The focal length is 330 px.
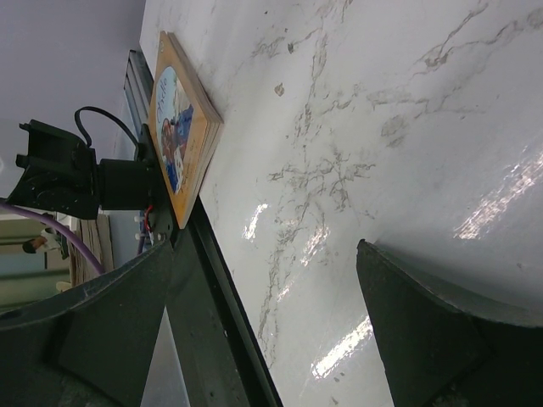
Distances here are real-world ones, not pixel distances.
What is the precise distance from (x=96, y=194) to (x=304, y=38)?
0.28 meters

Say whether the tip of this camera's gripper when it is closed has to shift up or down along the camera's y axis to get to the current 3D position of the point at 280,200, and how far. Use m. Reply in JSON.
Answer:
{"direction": "up", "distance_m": 0.023}

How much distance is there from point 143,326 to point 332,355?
0.10 meters

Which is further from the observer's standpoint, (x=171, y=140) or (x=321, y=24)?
(x=171, y=140)

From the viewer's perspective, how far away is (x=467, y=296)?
8.6 cm

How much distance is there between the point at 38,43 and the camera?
535mm

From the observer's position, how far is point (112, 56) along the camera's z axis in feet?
1.94

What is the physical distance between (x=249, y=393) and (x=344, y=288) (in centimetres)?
13.2

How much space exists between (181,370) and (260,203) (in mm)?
225

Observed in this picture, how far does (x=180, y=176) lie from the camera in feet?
1.12

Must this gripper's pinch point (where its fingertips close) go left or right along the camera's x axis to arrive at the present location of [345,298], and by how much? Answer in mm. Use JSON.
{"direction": "right", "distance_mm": 39}

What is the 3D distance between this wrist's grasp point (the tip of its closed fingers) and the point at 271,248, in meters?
0.07

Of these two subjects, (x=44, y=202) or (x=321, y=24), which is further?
(x=44, y=202)

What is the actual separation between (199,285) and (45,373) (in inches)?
9.78

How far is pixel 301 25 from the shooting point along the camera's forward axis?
0.19 meters

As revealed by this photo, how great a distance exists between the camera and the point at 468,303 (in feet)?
0.26

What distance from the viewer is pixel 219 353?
27.4cm

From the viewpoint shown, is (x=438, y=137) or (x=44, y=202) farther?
(x=44, y=202)

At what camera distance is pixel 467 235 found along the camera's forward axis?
11.5cm

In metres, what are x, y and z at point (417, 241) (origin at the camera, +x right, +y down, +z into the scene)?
(0.058, 0.015, 0.131)

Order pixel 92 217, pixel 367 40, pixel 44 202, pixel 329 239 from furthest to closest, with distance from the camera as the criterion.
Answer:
1. pixel 92 217
2. pixel 44 202
3. pixel 329 239
4. pixel 367 40

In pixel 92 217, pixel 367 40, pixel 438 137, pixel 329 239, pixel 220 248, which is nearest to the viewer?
pixel 438 137

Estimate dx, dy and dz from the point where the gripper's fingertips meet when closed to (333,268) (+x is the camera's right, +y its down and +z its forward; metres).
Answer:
(0.034, 0.012, 0.020)

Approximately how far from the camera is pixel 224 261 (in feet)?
0.93

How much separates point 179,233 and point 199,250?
0.05 metres

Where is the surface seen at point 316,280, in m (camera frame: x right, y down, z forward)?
(0.025, 0.041, 0.180)

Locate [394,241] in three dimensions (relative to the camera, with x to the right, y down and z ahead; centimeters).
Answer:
(5.3, 1.6, 14.0)
